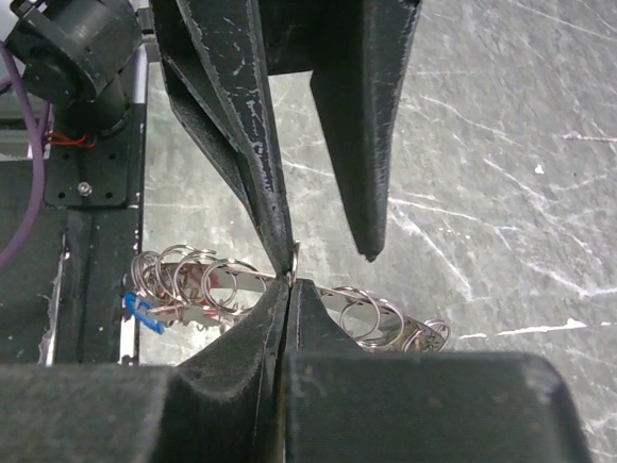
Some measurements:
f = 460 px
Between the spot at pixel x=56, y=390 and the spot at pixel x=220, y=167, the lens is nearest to the spot at pixel x=56, y=390.
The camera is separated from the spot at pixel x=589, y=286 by 19.0 inches.
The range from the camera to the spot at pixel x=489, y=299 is 18.0 inches.
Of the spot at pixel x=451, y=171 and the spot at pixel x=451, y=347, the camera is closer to the spot at pixel x=451, y=347.
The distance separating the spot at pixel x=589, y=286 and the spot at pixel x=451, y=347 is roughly 7.0 inches.
